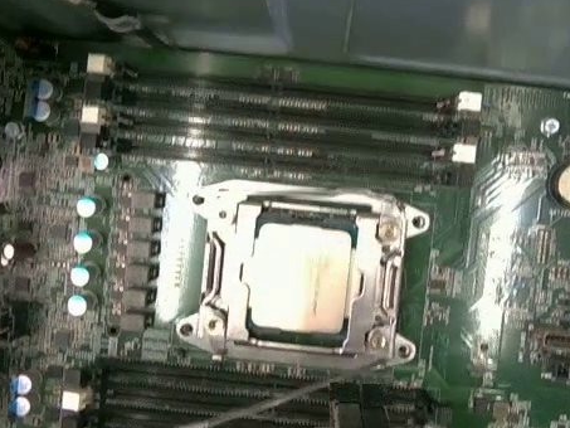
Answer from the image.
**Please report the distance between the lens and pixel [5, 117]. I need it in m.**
0.229 m

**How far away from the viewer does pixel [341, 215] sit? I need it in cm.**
21.2 cm

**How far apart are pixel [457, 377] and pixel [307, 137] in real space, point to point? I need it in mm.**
124 mm

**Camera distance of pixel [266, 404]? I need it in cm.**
21.8 cm

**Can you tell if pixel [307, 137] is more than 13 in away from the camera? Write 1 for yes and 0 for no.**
0

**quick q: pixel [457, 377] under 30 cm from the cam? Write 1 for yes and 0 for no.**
1

